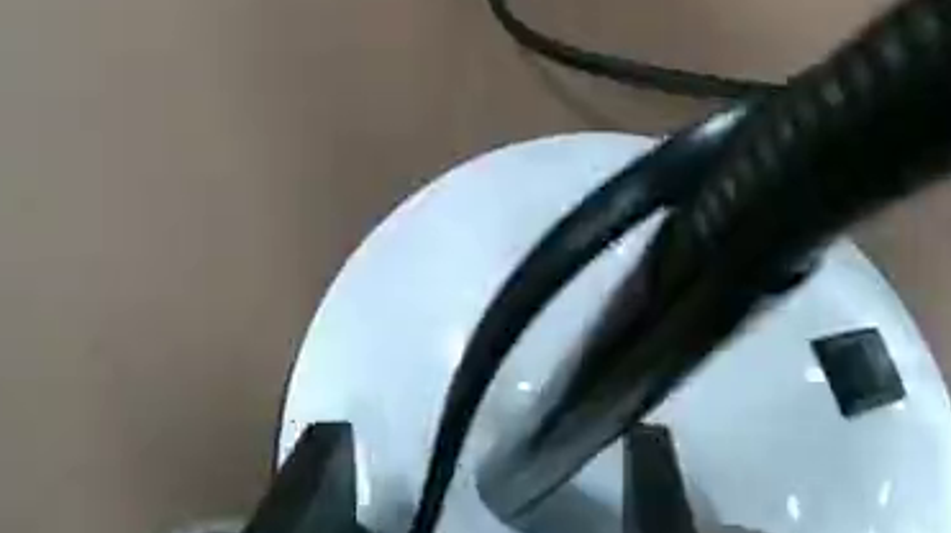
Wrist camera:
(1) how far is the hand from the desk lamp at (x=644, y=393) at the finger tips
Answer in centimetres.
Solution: 6.4
